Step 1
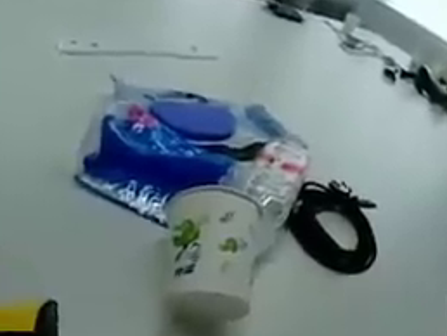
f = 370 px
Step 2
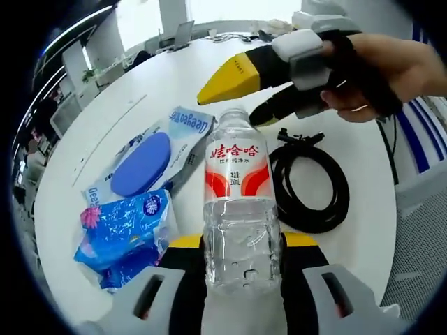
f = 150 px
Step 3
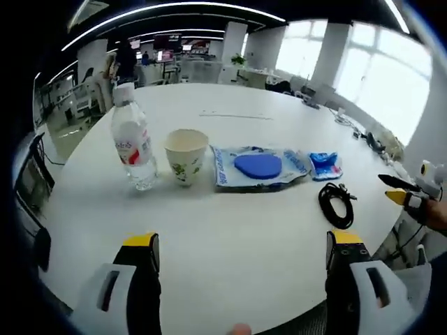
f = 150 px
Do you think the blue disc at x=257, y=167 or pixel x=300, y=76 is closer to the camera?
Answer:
Looks like the blue disc at x=257, y=167.
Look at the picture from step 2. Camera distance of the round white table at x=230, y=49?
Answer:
Around 19.4 inches.
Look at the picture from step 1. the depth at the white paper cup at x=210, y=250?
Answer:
Approximately 9.0 inches.
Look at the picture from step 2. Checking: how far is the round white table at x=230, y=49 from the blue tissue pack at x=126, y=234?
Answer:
Approximately 28.7 inches.
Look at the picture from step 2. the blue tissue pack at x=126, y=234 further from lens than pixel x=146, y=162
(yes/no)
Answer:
no
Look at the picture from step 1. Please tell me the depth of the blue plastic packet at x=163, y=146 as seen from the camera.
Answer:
Around 13.6 inches.
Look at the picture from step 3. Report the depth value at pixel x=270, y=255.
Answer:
I'd estimate 7.5 inches.
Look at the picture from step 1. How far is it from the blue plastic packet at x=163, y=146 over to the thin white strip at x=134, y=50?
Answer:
Somewhere around 11.4 inches.
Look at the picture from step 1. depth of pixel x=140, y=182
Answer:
Close to 12.8 inches.
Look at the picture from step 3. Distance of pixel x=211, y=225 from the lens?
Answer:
8.3 inches.
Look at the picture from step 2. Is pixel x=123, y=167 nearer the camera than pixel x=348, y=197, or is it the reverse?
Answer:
Looks like pixel x=348, y=197.
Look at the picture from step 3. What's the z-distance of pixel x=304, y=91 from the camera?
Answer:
Maybe 86.6 inches.
